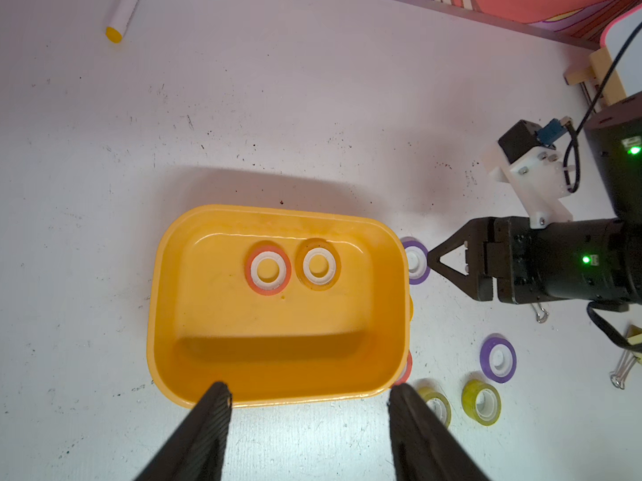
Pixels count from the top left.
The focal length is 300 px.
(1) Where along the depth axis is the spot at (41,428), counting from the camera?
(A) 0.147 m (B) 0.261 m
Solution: B
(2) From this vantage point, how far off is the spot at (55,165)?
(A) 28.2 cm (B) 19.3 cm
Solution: A
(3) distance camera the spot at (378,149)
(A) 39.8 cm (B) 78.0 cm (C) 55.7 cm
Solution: A
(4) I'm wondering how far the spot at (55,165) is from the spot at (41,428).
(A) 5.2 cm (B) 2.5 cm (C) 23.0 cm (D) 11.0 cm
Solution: C
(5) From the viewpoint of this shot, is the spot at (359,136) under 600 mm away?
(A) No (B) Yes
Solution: B
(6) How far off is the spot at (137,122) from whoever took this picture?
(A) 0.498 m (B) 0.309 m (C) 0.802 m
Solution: B
